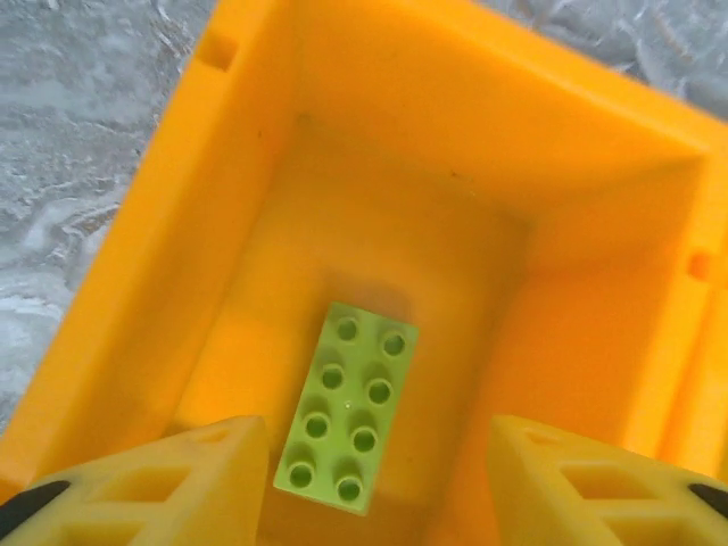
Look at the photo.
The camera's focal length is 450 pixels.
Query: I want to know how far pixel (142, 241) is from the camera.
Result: about 82 millimetres
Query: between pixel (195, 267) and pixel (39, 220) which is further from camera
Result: pixel (39, 220)
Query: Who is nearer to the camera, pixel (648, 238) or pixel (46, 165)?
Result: pixel (648, 238)
